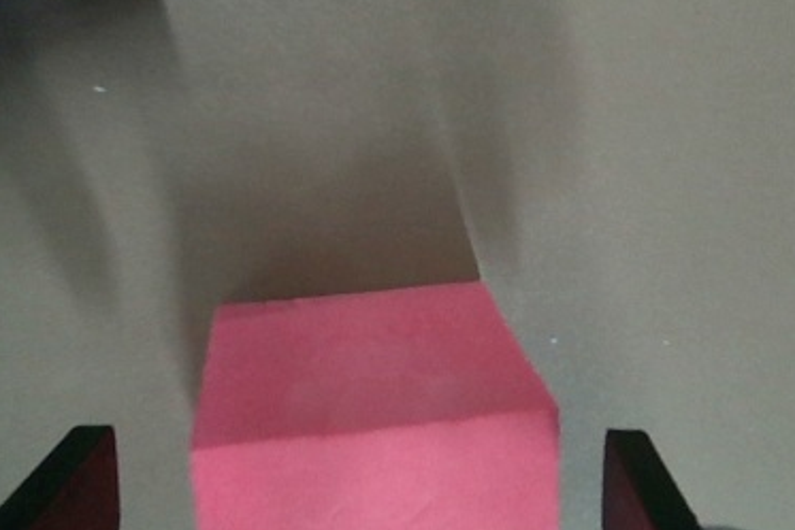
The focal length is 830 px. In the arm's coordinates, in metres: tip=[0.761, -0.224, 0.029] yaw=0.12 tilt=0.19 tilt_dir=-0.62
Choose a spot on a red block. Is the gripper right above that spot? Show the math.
Red block: pixel (374, 441)
Going straight down, the gripper lands at: (359, 476)
Offset right in the picture ≈ 0.001 m
Offset up in the picture ≈ 0.024 m
Picture right, in the arm's axes = (cos(yaw), sin(yaw)) = (cos(0.12), sin(0.12)) = (0.993, 0.120)
Picture up, in the arm's axes = (-sin(yaw), cos(yaw)) = (-0.120, 0.993)
Move = offset right × picture right + offset up × picture up = 0.001 × (0.993, 0.120) + 0.024 × (-0.120, 0.993) = (-0.002, 0.024) m
New position = tip + move = (0.761, -0.224) + (-0.002, 0.024) = (0.759, -0.200) m
Distance to move = √((-0.002)² + 0.024²) = 0.024 m
Lined up (within 0.02 m)? 0.024 ≥ 0.02, so no
